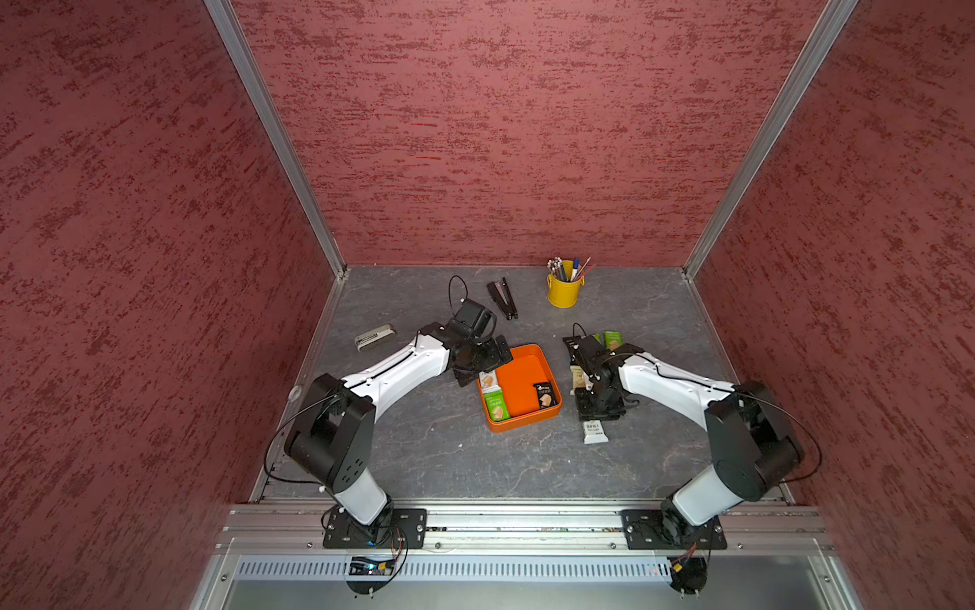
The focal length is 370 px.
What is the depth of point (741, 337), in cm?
103.0
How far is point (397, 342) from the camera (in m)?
1.057
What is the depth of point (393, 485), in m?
0.813
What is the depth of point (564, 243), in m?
1.195
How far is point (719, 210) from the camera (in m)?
1.071
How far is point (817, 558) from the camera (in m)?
0.736
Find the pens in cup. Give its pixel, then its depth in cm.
(572, 269), 109.7 cm
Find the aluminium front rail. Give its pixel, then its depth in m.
(452, 528), 0.767 m
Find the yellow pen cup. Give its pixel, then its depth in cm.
(563, 294), 111.3 cm
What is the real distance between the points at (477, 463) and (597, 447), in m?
0.286
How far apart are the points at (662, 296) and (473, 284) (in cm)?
60.5
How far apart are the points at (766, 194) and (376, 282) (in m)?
1.131
